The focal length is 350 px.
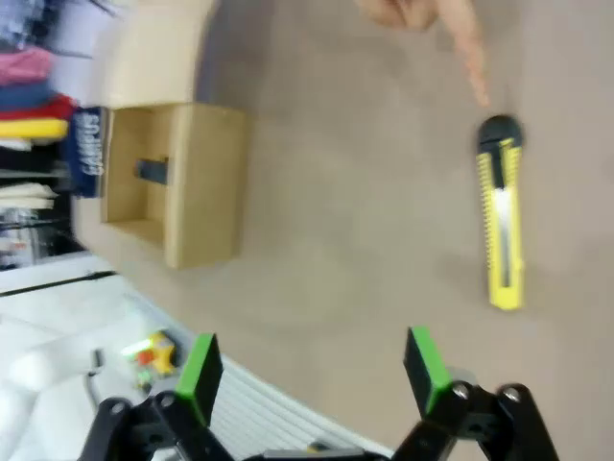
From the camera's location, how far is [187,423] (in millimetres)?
82

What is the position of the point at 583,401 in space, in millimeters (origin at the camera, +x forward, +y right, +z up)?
(203, 235, -140)

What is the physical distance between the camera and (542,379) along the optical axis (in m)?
0.227

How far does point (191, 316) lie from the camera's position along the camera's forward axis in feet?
1.652

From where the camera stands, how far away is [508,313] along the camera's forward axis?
24.3 cm

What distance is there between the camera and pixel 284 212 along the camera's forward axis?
369mm

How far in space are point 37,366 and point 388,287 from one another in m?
0.748

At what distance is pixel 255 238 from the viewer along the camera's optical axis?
1.311ft

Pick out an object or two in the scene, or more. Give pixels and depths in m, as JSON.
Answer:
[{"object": "box", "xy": [207, 183], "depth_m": 0.366}, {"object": "knife", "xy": [501, 216], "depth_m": 0.234}]

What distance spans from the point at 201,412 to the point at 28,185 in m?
2.007

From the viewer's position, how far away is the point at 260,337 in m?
0.415

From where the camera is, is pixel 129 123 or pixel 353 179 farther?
pixel 129 123

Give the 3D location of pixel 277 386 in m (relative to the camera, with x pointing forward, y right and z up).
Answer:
(0.408, -0.038, -0.187)

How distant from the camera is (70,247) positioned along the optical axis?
9.164 ft

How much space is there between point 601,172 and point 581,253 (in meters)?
0.062

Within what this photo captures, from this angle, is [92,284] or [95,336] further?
[92,284]

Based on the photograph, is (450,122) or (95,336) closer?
(450,122)

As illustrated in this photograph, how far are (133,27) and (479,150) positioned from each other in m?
0.486
